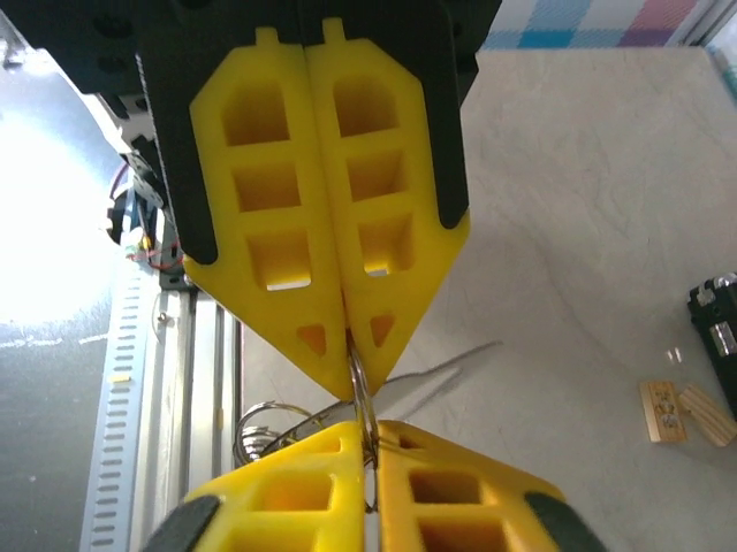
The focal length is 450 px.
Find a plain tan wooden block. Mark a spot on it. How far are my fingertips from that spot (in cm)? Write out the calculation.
Where the fingertips would meet: pixel (370, 448), depth ≈ 9.3 cm
Plain tan wooden block: pixel (663, 420), depth ≈ 45.3 cm
Ahead = object depth - fingertip depth = 45.3 - 9.3 = 36.0 cm
Right of the fingertips ≈ 30.2 cm
Down from the fingertips ≈ 10.9 cm
Straight-line distance = sqrt(ahead^2 + right^2 + down^2) = sqrt(36.0^2 + 30.2^2 + 10.9^2) = 48.2 cm
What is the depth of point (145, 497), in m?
0.410
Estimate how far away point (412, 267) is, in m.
0.079
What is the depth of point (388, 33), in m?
0.074
